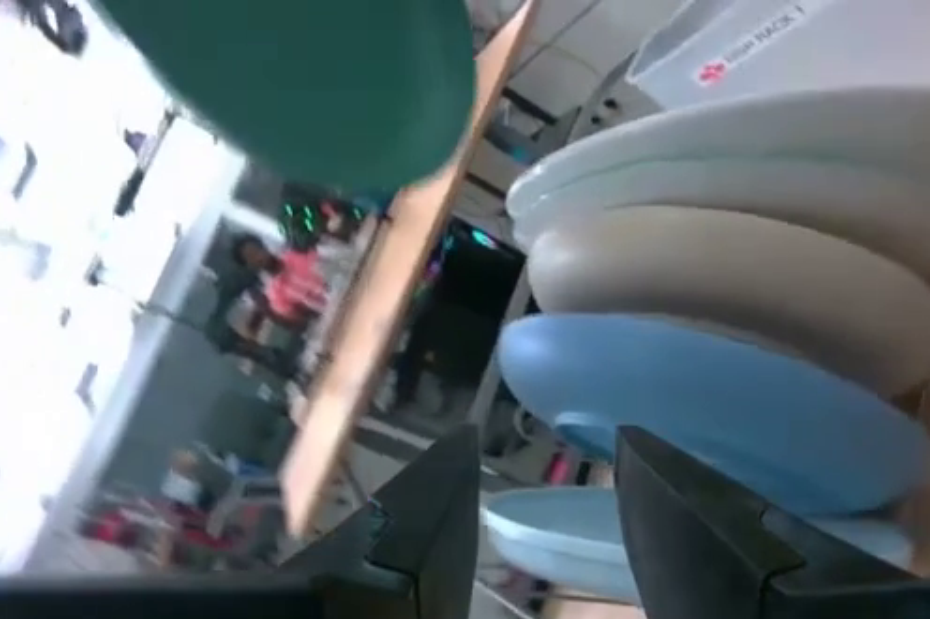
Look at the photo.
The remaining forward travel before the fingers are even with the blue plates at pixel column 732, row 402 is ten centimetres.
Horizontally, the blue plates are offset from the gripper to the right.
